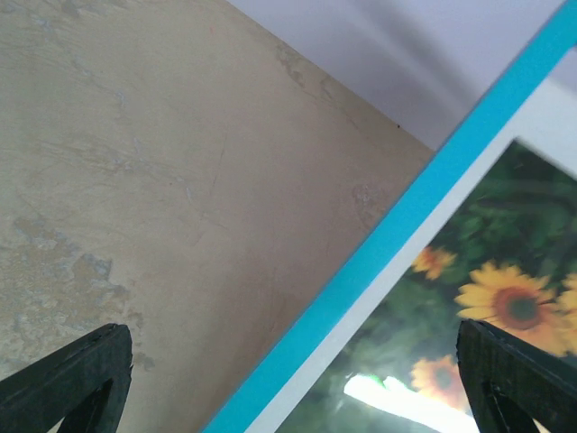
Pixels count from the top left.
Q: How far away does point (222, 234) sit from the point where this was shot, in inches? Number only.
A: 13.2
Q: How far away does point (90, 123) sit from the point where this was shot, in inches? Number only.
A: 11.9
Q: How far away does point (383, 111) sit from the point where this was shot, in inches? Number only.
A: 22.0
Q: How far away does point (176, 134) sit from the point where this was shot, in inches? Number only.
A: 13.6
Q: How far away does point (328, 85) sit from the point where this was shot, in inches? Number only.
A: 20.0
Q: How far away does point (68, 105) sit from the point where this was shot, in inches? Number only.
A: 11.7
